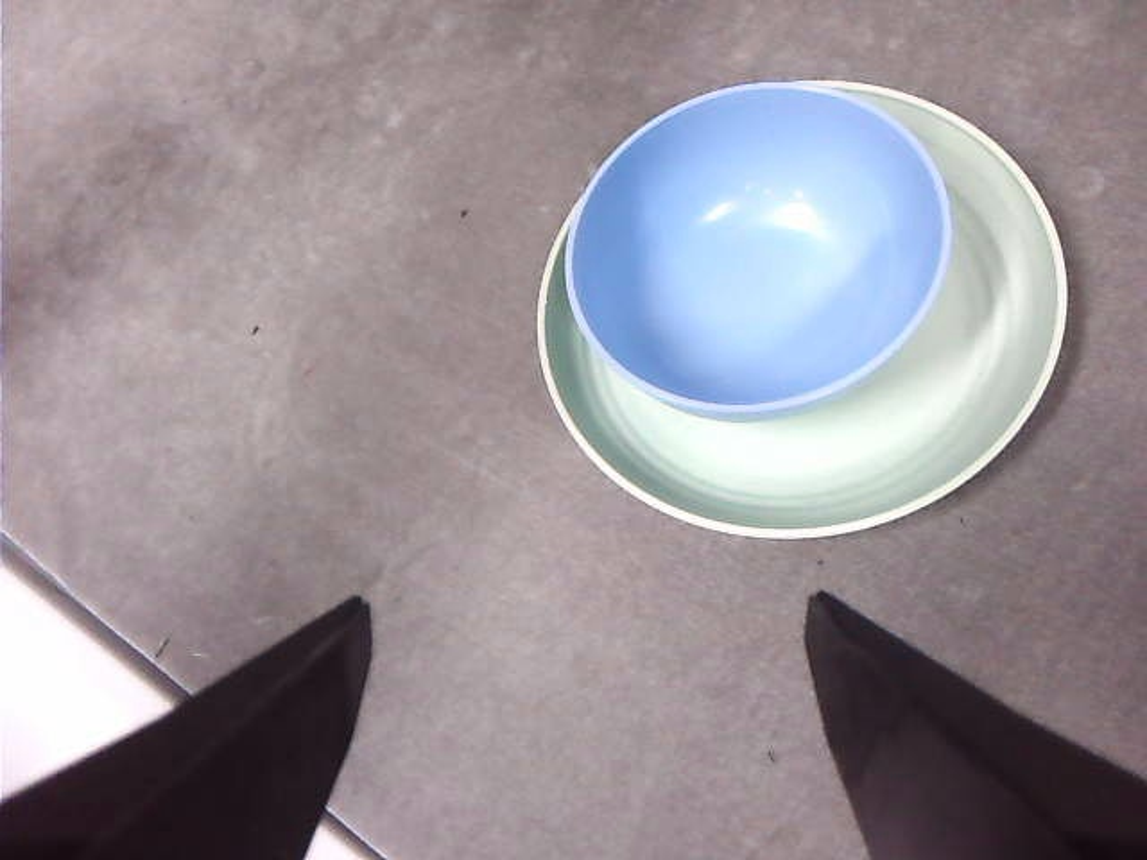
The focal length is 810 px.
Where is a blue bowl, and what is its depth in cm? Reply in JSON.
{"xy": [762, 237], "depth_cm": 36.1}
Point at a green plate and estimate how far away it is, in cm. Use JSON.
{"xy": [857, 461], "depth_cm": 31.3}
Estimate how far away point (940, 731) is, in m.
0.084
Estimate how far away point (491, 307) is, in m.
0.382
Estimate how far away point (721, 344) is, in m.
0.347
